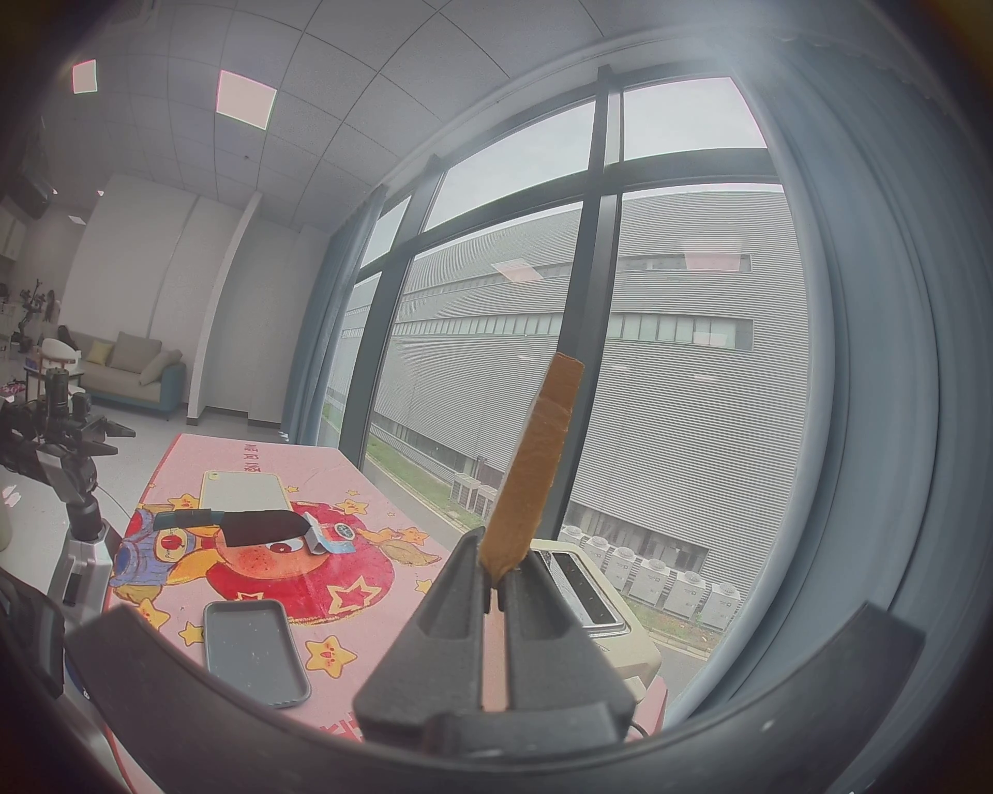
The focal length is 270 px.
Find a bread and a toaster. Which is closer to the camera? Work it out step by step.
Bread: at (531, 467), depth: about 7.3 cm
Toaster: at (593, 600), depth: about 22.5 cm
Depths: 7.3 < 22.5
Closer: bread
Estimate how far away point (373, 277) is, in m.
2.024
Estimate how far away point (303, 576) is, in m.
0.312
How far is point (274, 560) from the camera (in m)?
0.314
